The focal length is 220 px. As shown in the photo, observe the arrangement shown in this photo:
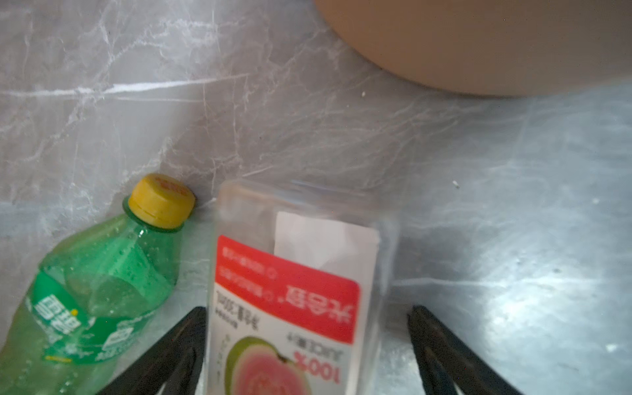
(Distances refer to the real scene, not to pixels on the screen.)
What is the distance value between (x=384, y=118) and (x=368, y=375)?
0.372 ft

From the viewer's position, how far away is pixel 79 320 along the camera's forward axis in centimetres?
10.7

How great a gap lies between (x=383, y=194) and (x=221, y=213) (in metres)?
0.093

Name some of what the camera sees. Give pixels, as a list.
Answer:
- clear juice bottle (297, 273)

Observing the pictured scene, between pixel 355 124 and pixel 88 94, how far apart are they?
0.218 metres

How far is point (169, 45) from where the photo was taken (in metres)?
0.143

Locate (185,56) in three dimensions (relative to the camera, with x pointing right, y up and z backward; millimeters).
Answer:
(-77, 79, -138)

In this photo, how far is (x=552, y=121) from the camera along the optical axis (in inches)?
3.01

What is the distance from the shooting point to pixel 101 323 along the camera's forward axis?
0.110 m

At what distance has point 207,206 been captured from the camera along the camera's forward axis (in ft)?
0.450

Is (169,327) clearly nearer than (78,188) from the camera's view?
Yes

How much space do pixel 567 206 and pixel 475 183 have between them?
1.10 inches

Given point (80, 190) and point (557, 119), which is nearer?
point (557, 119)

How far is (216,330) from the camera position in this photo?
7.6 centimetres

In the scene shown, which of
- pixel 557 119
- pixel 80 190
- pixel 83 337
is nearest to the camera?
pixel 557 119

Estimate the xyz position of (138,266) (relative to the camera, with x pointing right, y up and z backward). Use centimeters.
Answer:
(-9.0, -3.7, -11.7)

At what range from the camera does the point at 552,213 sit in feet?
0.258

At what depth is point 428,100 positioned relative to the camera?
0.090 meters
